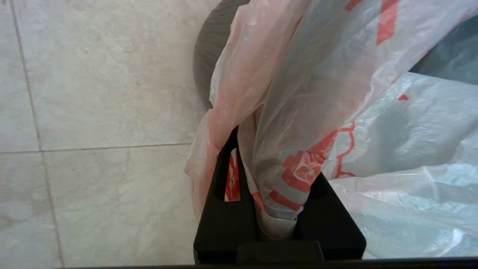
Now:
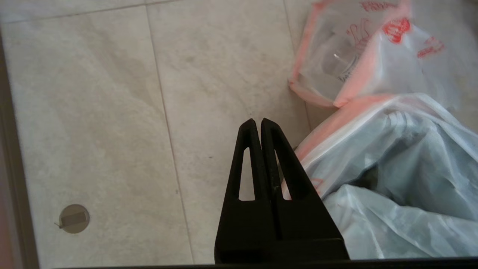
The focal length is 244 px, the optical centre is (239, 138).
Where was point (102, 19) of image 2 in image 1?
out of view
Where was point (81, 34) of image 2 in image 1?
out of view
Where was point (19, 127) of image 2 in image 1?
out of view
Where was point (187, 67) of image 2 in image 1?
out of view
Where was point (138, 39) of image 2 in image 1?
out of view
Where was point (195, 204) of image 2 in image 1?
[42, 35]
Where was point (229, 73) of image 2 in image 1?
out of view
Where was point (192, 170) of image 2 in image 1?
out of view
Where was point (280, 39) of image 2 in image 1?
out of view
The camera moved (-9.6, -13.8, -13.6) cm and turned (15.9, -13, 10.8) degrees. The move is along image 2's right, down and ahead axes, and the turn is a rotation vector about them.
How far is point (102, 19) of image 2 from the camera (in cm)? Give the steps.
In image 1: out of view, so can't triangulate
Estimated depth: about 54.0 cm
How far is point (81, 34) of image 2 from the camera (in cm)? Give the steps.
In image 1: out of view, so can't triangulate
Estimated depth: about 53.6 cm
